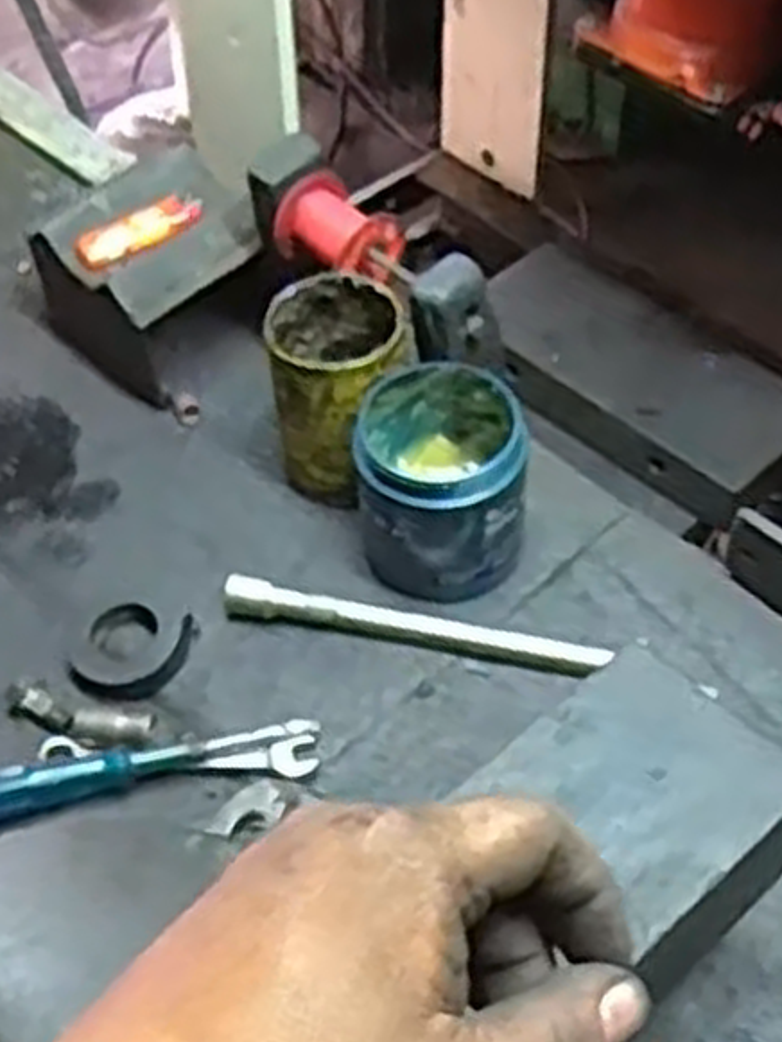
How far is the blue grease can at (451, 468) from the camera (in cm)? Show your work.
Opposite edges: (439, 362), (439, 604)
Physical span: about 13.5 cm
Apparent span = 604 - 362 = 242 px
Focal length: about 1410 px
Distance = focal length * physical span / apparent span = 1410 * 13.5 / 242 = 78.7 cm
